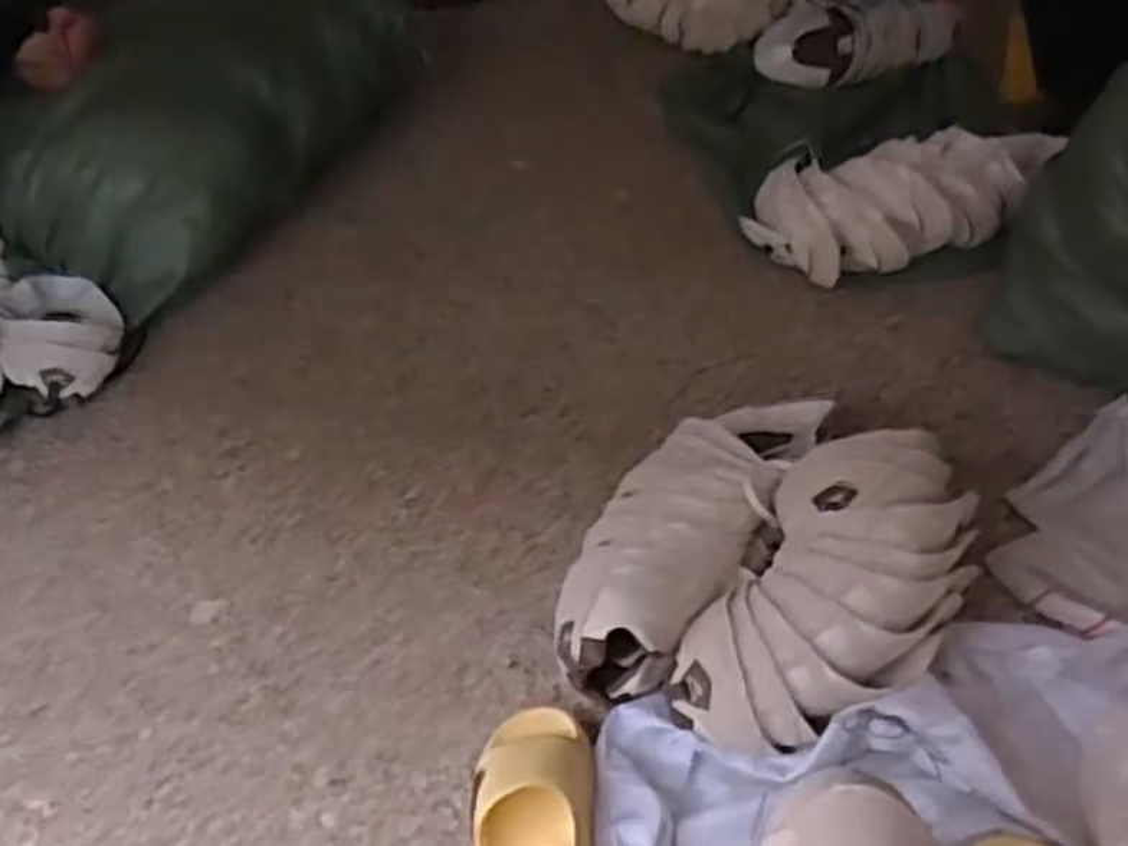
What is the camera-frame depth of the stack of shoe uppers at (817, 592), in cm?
97.6
